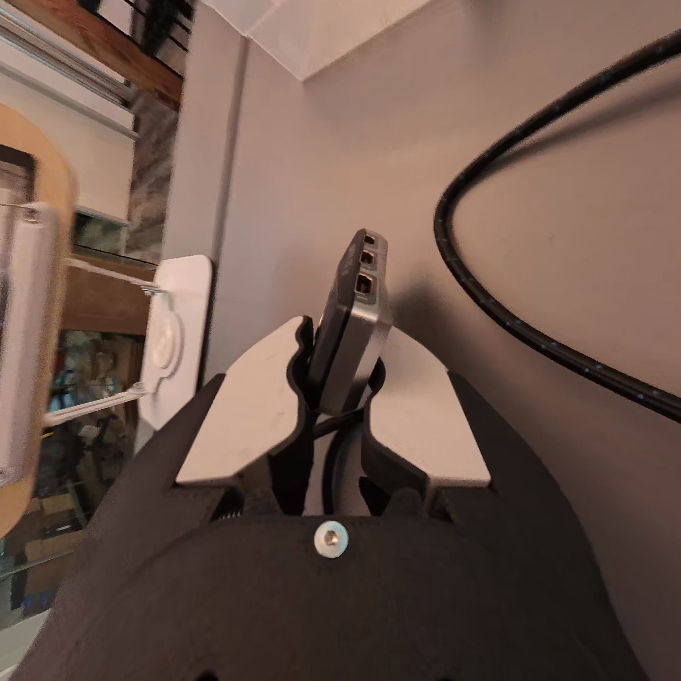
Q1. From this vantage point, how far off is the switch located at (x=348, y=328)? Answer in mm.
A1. 81 mm

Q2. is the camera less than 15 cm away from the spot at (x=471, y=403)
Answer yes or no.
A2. Yes

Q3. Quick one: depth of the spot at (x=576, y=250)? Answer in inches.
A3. 4.7 in

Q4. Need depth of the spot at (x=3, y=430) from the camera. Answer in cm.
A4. 20.6 cm

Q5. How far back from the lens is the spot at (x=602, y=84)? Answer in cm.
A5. 10.9 cm

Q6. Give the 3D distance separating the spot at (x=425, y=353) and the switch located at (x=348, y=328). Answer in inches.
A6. 1.4 in

